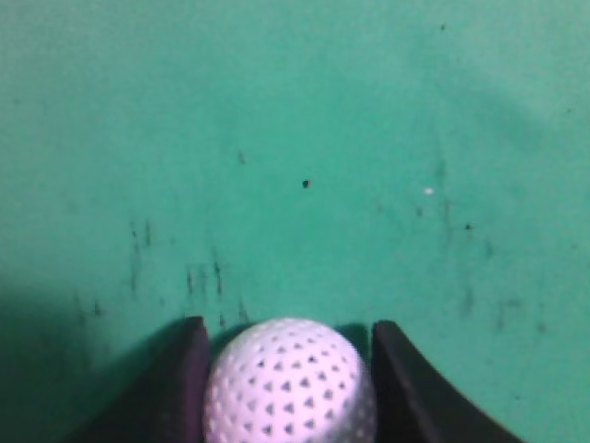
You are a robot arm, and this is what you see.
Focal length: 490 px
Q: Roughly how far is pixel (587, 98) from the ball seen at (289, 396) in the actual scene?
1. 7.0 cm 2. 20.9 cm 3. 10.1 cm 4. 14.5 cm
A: 3
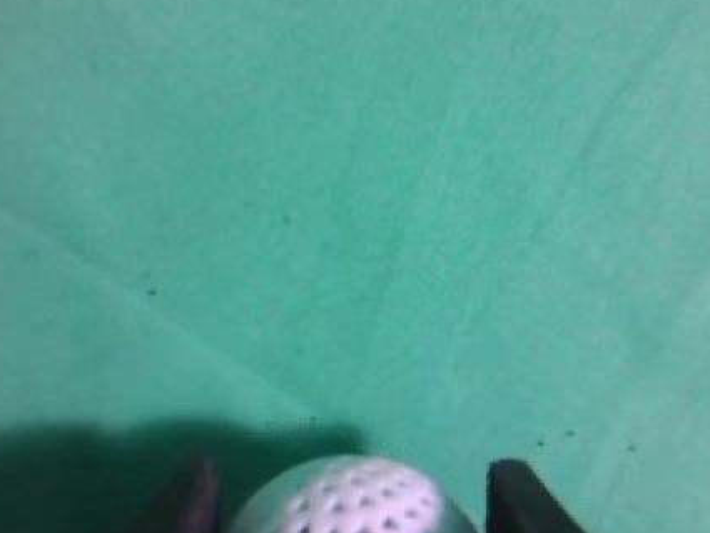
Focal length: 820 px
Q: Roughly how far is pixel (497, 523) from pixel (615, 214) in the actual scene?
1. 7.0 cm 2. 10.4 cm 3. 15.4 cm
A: 1
